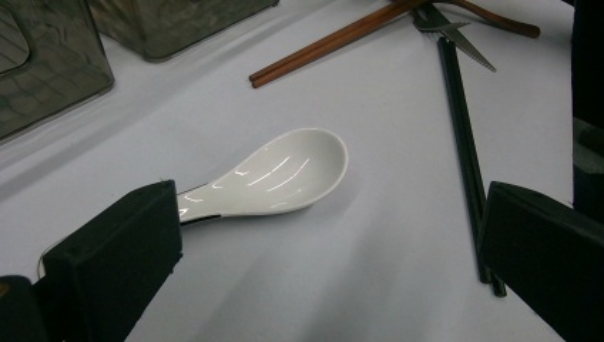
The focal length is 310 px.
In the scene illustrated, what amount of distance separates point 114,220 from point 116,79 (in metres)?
0.162

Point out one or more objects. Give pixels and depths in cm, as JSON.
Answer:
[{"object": "spoon", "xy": [274, 174], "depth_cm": 15.2}]

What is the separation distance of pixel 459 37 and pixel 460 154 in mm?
169

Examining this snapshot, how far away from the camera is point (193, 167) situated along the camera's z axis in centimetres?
16.0

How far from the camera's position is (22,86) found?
144 millimetres

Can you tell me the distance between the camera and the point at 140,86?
0.191 metres

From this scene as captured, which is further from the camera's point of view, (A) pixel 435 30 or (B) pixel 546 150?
(A) pixel 435 30

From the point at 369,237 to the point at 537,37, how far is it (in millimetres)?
342

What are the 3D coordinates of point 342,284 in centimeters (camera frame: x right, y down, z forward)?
(1.8, 4.9, 13.5)

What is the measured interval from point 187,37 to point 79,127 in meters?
0.095

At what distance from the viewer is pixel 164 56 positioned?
208 millimetres

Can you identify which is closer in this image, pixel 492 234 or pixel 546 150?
pixel 492 234

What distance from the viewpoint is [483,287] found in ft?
0.474

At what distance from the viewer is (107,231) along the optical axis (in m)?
0.062

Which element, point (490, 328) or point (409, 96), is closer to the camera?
point (490, 328)

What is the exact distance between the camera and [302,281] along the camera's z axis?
0.133 m

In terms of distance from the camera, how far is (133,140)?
0.164 metres

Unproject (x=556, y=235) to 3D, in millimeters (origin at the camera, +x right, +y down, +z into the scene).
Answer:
(52, 13, 63)
